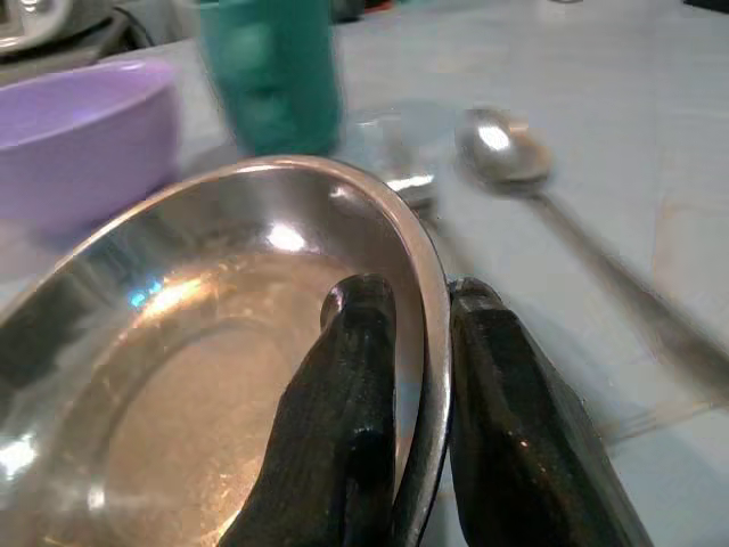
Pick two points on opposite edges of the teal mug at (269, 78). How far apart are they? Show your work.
Physical size ≈ 6.7 cm
Edge pixels: (211, 78), (337, 78)
Apparent size = 337 − 211 = 126 px
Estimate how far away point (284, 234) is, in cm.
16.8
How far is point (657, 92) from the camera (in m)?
0.29
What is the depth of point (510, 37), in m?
0.43
